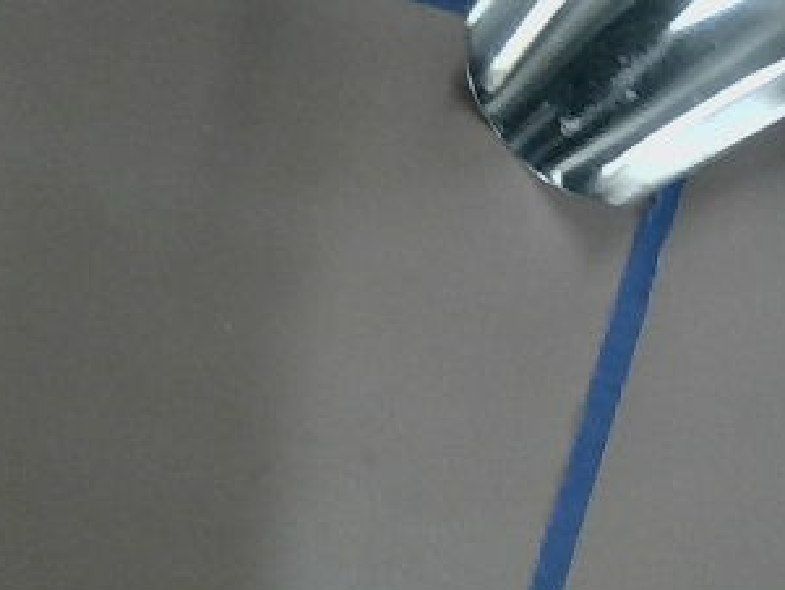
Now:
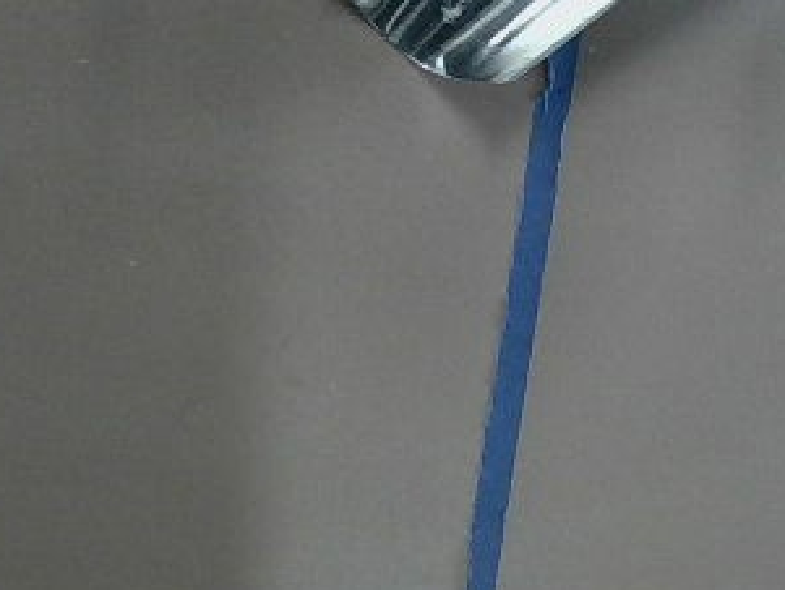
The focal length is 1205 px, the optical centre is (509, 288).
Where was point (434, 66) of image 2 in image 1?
[550, 177]
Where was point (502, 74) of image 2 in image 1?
[617, 195]
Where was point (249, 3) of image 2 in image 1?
[377, 91]
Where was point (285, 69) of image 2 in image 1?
[404, 158]
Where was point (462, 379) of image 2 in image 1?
[534, 476]
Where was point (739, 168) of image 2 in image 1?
out of view
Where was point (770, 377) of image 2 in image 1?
out of view
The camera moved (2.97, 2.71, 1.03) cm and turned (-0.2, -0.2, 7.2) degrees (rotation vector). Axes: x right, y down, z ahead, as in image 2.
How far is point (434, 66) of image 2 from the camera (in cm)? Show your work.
Match in image 1: (550, 177)
Lens distortion: small
Corrected for the turn = (550, 177) rotated by (0.2, 0.2, -7.2) degrees = (540, 168)
Parallax in x = 540 − 434 = 106 px
Pixels from centre = 540 − 509 = 31 px
Depth = (focal length × move right − pixels from centre × move ahead) / parallax = (1205 × 2.97 − 31 × 1.03) / 106 = (3578.85 − 31.93) / 106 = 3546.92 / 106 = 33.5 cm
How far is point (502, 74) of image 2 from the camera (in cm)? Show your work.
Match in image 1: (617, 195)
Lens distortion: small
Corrected for the turn = (617, 195) rotated by (0.2, 0.2, -7.2) degrees = (608, 178)
Parallax in x = 608 − 502 = 106 px
Pixels from centre = 608 − 509 = 99 px
Depth = (focal length × move right − pixels from centre × move ahead) / parallax = (1205 × 2.97 − 99 × 1.03) / 106 = (3578.85 − 101.97) / 106 = 3476.88 / 106 = 32.8 cm
